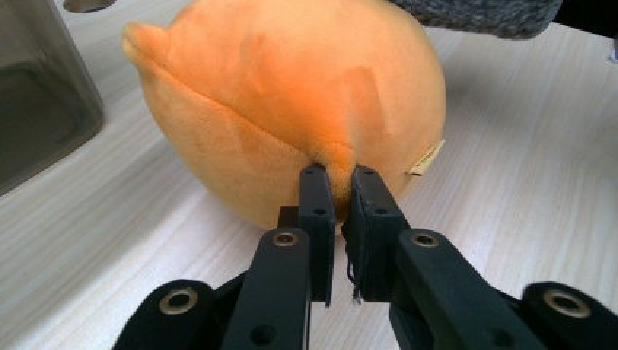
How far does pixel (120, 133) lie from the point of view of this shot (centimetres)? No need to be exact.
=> Looks like 21 cm.
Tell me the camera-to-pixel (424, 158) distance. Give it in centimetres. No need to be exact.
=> Close to 12 cm.
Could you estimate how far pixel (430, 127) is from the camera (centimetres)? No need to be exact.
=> It's 12 cm away.
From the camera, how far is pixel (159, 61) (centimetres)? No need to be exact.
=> Looks like 10 cm.
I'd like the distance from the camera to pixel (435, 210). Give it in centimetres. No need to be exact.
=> 18 cm, roughly.
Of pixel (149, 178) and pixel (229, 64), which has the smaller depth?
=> Pixel (229, 64) is nearer the lens.
